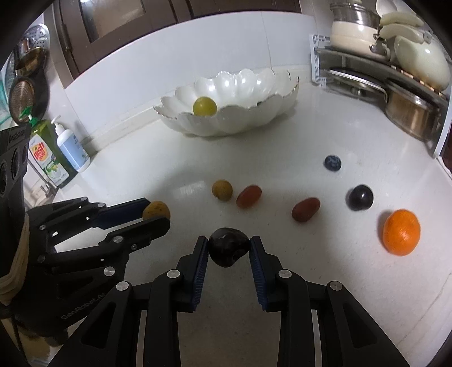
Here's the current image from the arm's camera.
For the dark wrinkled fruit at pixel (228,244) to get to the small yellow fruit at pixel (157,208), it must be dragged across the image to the left.
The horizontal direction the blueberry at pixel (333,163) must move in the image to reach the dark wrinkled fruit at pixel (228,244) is left.
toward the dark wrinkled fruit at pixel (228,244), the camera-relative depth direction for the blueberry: closer
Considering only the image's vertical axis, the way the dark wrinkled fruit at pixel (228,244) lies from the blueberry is down.
